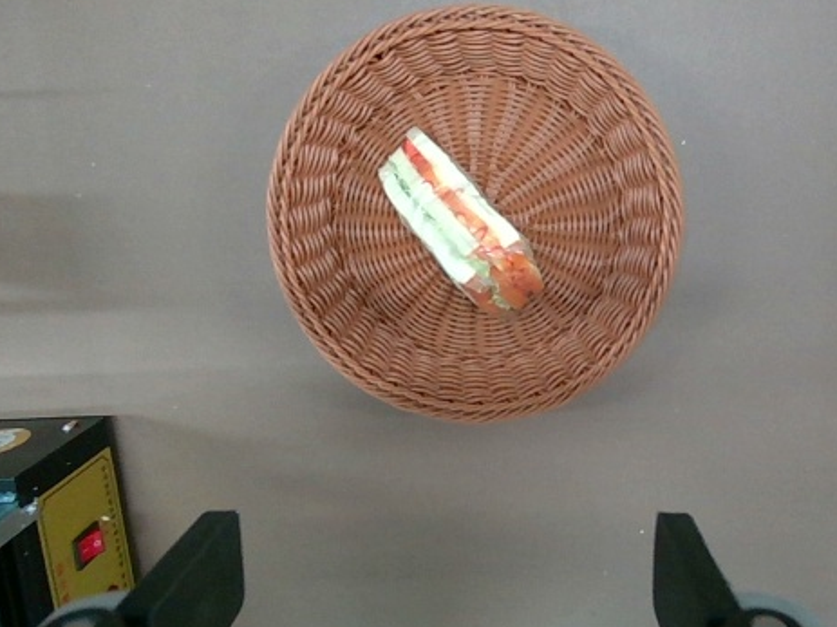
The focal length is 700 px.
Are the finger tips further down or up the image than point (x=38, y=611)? Up.
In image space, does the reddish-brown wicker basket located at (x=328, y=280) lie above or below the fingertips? Above.
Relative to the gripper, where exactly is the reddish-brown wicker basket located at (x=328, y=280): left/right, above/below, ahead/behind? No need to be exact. 120 millimeters to the left, then 4 millimeters up, then 374 millimeters forward.
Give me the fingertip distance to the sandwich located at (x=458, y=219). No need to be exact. 297 millimeters.
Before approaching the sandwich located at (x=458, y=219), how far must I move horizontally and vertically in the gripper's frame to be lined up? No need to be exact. 16 millimeters to the left, then 55 millimeters up.
